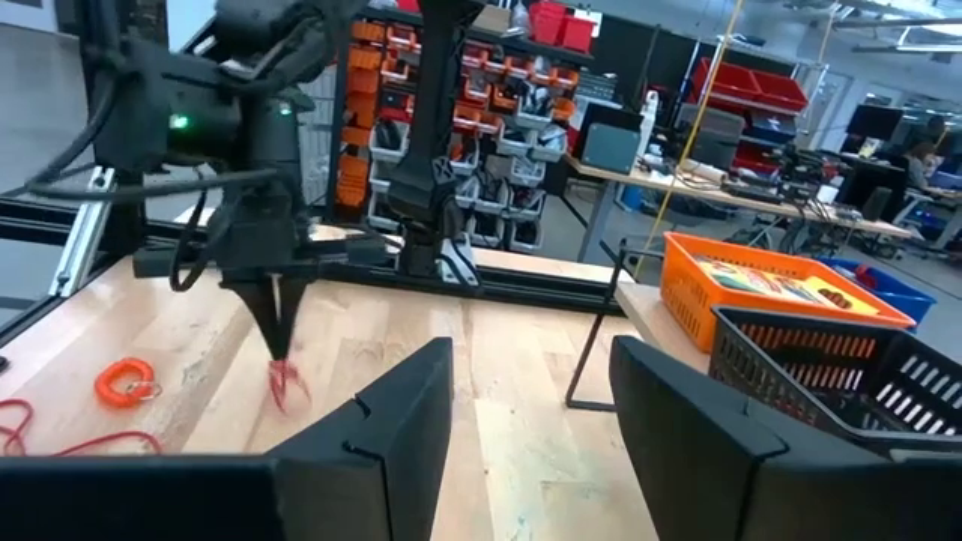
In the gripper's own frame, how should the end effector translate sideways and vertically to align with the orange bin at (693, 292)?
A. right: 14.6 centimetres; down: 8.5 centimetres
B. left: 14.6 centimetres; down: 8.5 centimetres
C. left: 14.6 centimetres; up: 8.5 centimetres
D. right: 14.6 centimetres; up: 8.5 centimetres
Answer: A. right: 14.6 centimetres; down: 8.5 centimetres
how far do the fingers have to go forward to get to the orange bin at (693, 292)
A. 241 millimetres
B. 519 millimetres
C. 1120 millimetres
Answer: A. 241 millimetres
